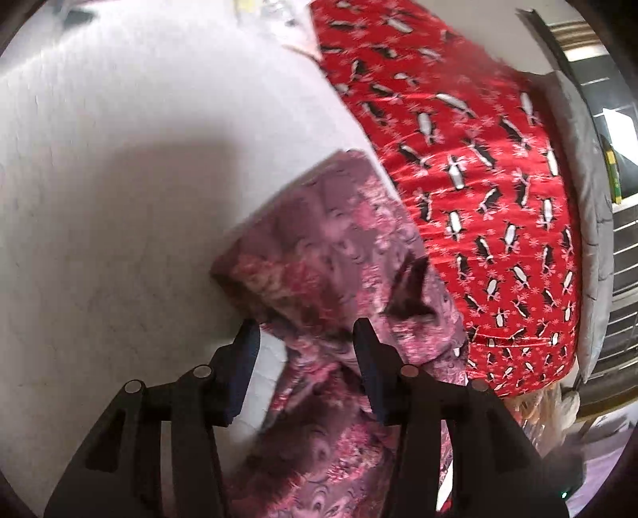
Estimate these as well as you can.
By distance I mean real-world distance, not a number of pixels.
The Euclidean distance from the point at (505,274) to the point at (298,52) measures 485 millimetres.
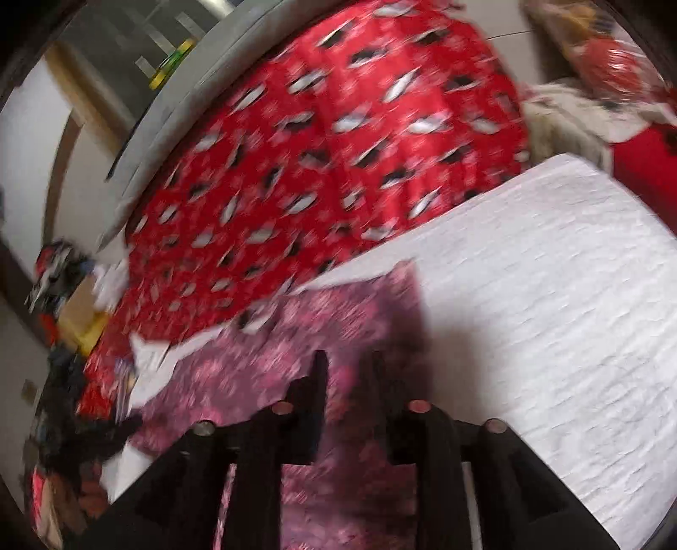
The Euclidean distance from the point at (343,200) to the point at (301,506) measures 345 millimetres.
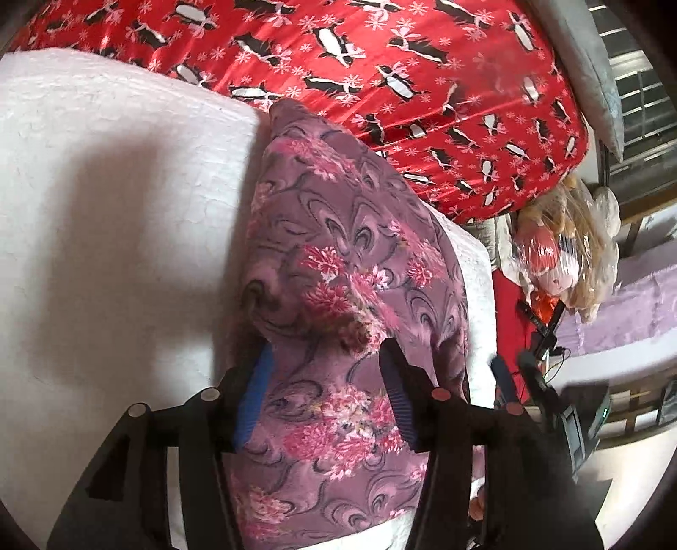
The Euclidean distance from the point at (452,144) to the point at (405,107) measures 92 millimetres.
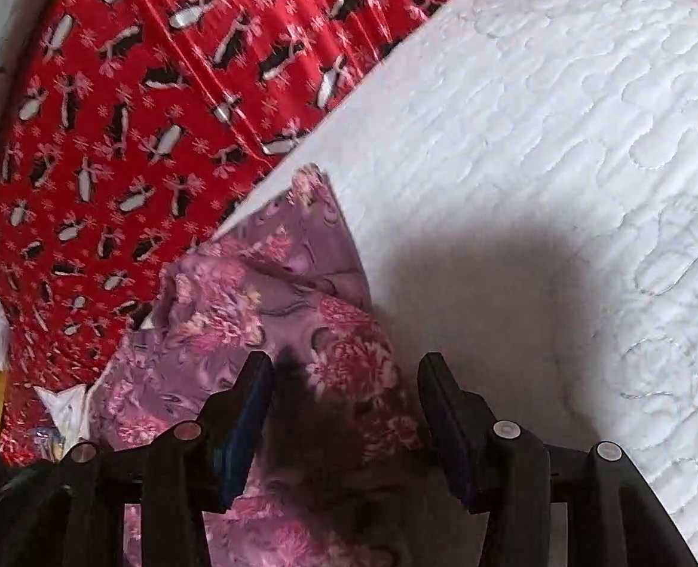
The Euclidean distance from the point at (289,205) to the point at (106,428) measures 332 millimetres.
